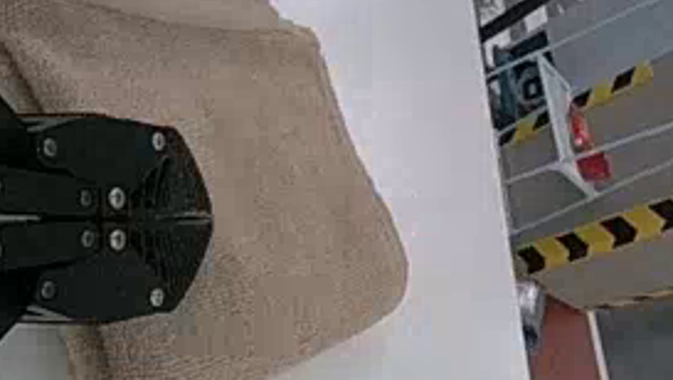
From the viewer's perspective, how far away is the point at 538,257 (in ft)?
7.05

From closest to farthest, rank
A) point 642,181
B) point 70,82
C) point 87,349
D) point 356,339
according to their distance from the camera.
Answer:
point 87,349 < point 70,82 < point 356,339 < point 642,181

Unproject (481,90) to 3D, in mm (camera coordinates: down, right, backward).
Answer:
(-113, 165, -598)

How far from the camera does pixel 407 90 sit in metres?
0.48

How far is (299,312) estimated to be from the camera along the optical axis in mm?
276

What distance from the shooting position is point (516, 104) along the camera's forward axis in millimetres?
2533

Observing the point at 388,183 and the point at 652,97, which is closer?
the point at 388,183

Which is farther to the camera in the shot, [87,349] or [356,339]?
[356,339]

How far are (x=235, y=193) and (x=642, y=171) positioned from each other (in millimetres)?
1951

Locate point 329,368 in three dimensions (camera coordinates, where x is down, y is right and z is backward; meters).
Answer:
(0.099, -0.004, -0.294)

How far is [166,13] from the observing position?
0.29m

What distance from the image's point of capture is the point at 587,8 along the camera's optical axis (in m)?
2.45

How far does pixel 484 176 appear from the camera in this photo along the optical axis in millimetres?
519

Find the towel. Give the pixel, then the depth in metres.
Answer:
(279,203), 0.297 metres

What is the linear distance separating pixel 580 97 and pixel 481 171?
201.6 cm

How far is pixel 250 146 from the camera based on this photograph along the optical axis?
29.9cm

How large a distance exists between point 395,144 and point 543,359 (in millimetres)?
2136

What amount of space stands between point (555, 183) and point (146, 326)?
2.21 metres
